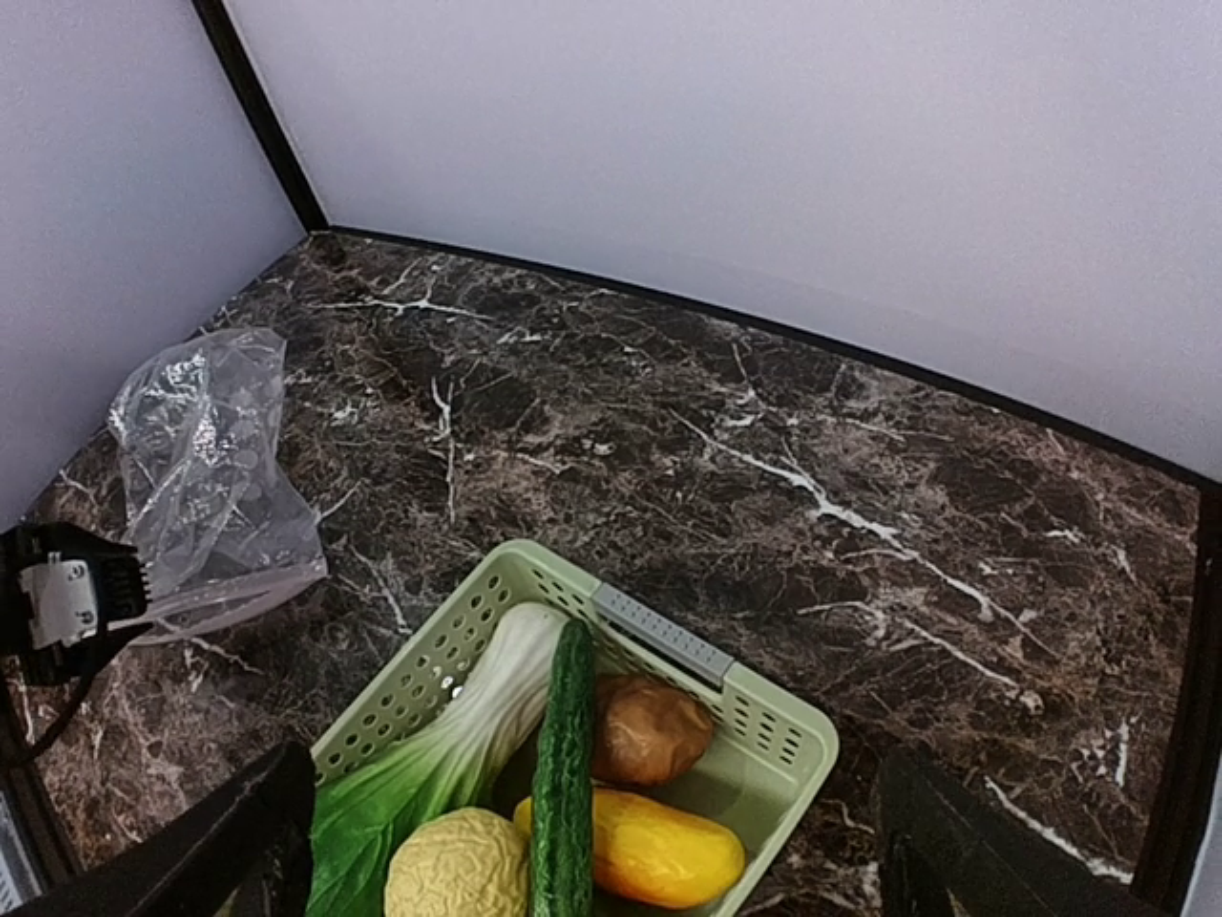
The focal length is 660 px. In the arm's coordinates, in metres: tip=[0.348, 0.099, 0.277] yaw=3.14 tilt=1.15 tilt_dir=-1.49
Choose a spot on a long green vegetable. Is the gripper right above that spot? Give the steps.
Long green vegetable: at (562, 830)
Where the gripper would land: (682, 873)
Offset right in the image: about -0.050 m
Offset up in the image: about 0.019 m
Image right, in the arm's axes = (cos(yaw), sin(yaw)) = (cos(3.14), sin(3.14)) = (-1.000, 0.002)
Image up, in the arm's axes = (-sin(yaw), cos(yaw)) = (-0.002, -1.000)
Move = offset right * image right + offset up * image up = -0.050 * (-1.000, 0.002) + 0.019 * (-0.002, -1.000) = (0.050, -0.019) m
New position = tip + move = (0.348, 0.099) + (0.050, -0.019) = (0.398, 0.080) m
Distance to move = sqrt(0.050^2 + (-0.019)^2) = 0.053 m
Lined up (within 0.02 m)? 0.053 >= 0.02, so no
